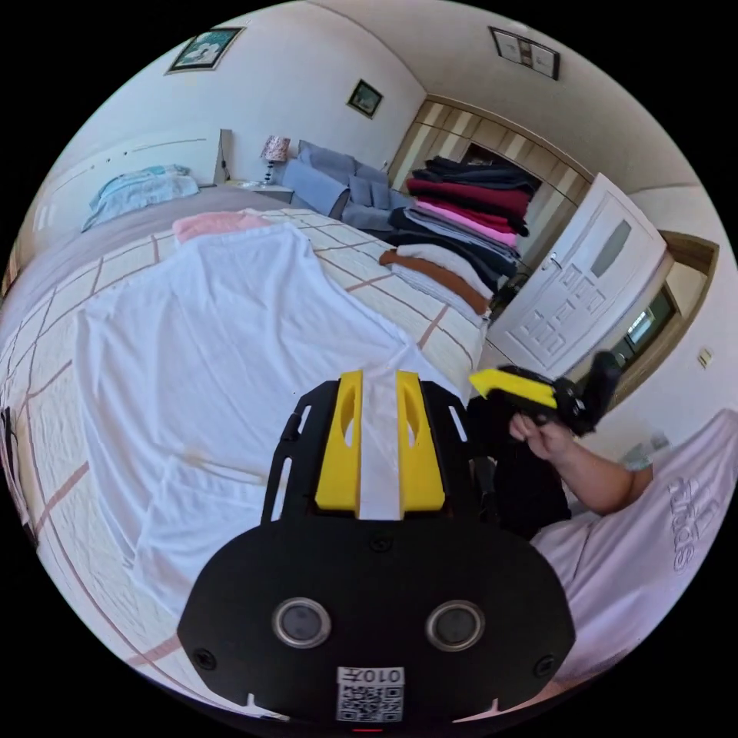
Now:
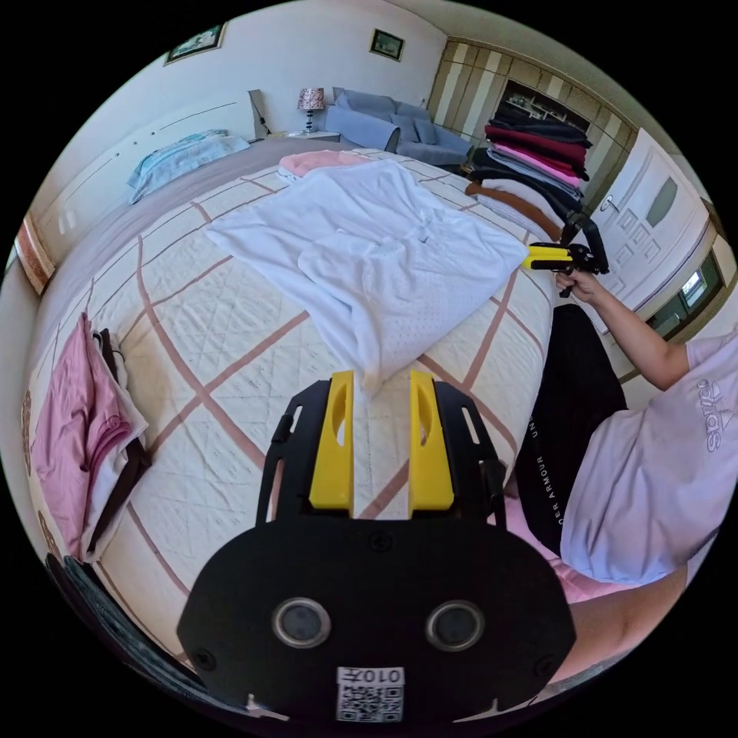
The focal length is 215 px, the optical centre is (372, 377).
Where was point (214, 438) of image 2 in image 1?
out of view
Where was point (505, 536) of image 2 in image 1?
on the gripper
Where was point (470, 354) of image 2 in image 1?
hidden
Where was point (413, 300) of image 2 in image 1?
[195, 457]
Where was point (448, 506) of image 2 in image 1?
on the gripper
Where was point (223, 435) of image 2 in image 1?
out of view
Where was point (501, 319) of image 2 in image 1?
hidden
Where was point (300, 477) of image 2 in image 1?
on the gripper
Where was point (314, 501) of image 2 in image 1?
on the gripper
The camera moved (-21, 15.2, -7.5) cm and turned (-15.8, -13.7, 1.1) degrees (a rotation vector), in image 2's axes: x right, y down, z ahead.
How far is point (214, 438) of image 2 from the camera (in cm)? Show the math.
In image 1: out of view, so can't triangulate
Estimated depth ≈ 19.7 cm
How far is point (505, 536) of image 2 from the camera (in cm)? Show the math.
In image 1: it moves with the camera, so can't triangulate
Estimated depth ≈ 4.4 cm
